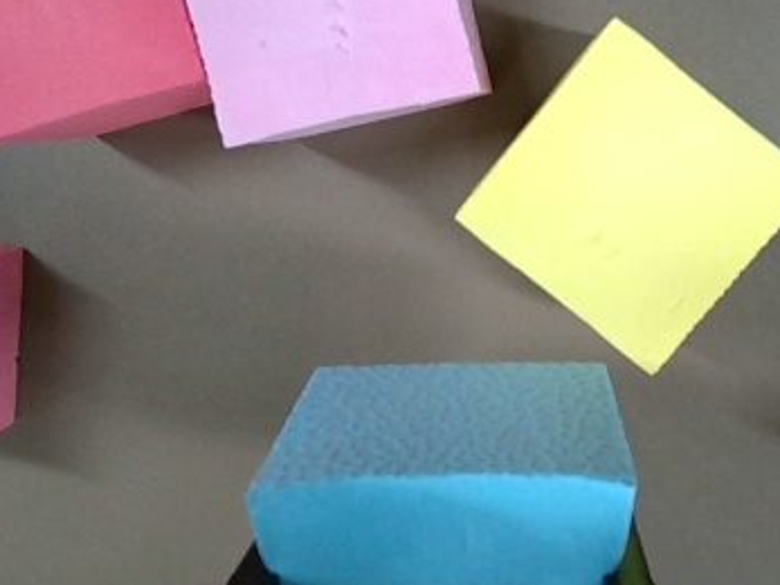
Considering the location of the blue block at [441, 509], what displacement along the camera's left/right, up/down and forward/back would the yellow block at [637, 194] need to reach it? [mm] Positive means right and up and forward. (-40, -50, -78)
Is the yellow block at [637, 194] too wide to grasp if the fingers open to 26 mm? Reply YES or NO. YES.
